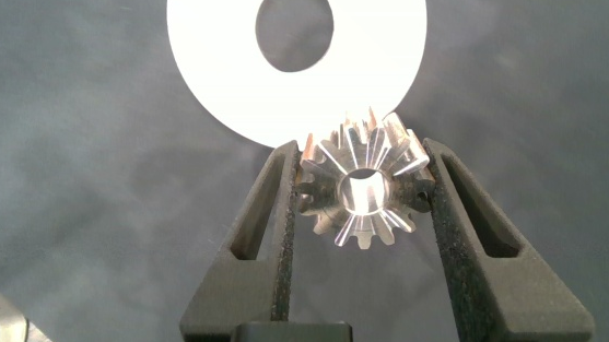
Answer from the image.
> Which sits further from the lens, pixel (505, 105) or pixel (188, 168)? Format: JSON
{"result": "pixel (188, 168)"}
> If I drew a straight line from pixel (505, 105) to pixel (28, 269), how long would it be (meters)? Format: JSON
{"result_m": 0.349}
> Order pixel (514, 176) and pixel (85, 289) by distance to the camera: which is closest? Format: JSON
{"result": "pixel (514, 176)"}
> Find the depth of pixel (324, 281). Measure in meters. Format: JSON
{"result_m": 0.250}
